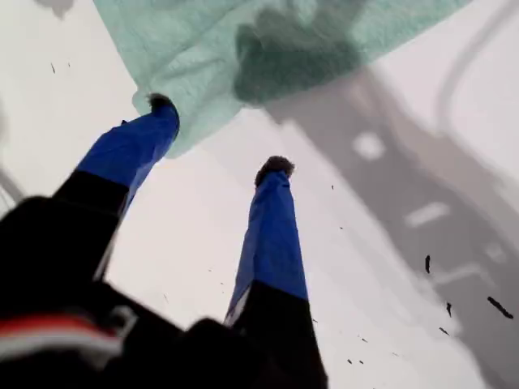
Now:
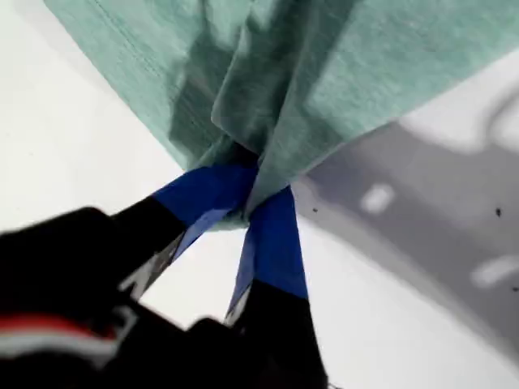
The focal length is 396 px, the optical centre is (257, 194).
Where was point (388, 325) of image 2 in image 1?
[306, 246]
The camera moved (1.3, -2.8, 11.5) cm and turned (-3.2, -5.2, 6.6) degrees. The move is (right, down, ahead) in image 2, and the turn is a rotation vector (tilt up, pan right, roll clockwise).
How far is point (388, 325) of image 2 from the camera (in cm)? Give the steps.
In image 1: (306, 246)
Lens distortion: small
Corrected for the turn = (306, 246) rotated by (3.2, 5.2, -6.6) degrees = (347, 216)
Disparity in y = 216 - 325 = -109 px
Pixels from centre = 216 - 194 = 22 px
Depth = (focal length · move down - pixels from centre · move ahead) / disparity = (396 · (-2.8) - 22 · 11.5) / (-109) = (-1108.8 - 253) / (-109) = -1361.8 / (-109) = 12.5 cm
